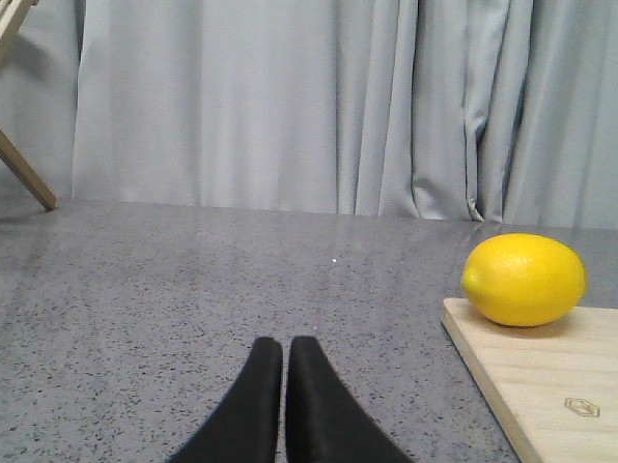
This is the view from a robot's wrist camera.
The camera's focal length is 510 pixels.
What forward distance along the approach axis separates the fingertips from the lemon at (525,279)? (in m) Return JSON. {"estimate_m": 0.201}
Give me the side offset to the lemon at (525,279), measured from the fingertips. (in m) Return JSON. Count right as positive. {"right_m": 0.158}
